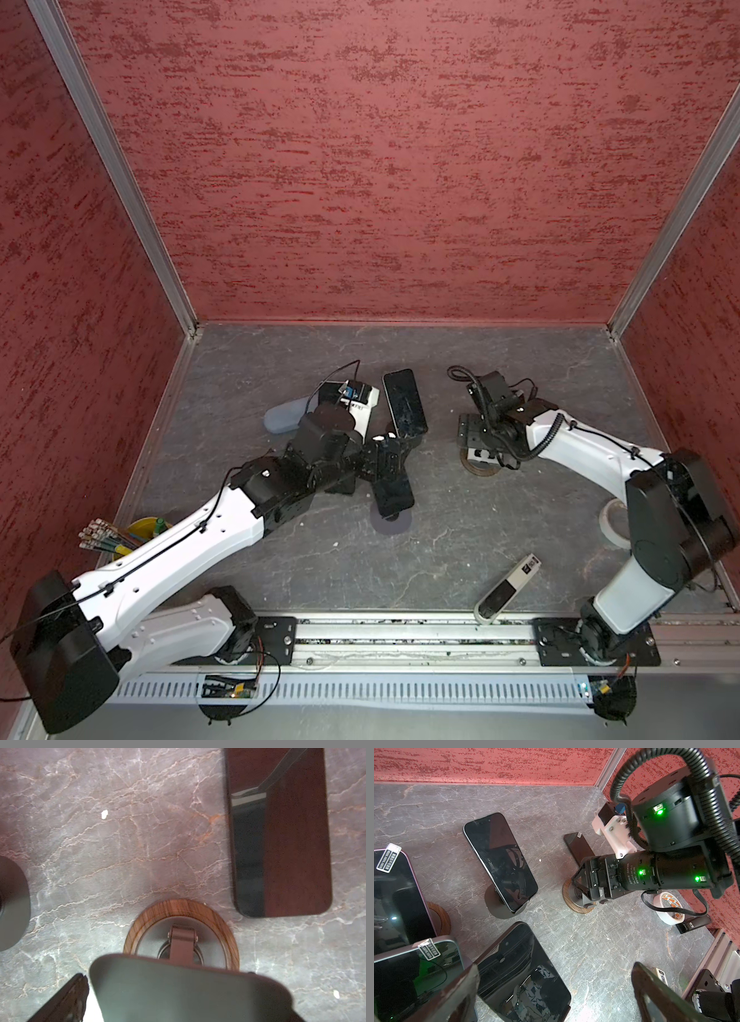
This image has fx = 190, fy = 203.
The wood-rimmed phone stand at 134,929: nearer than 9 centimetres to the end effector's fingertips? Answer yes or no. -> Yes.
